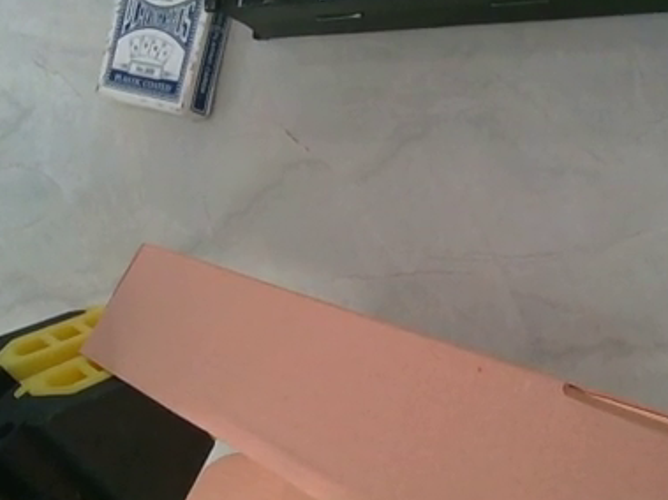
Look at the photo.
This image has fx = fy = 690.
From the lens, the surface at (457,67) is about 307 mm away.
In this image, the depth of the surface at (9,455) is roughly 175 mm.
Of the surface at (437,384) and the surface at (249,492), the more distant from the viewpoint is the surface at (249,492).
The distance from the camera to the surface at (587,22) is 283 mm.
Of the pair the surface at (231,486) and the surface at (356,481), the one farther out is the surface at (231,486).
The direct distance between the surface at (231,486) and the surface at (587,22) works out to 233 mm.
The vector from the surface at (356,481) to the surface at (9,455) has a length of 95 mm.
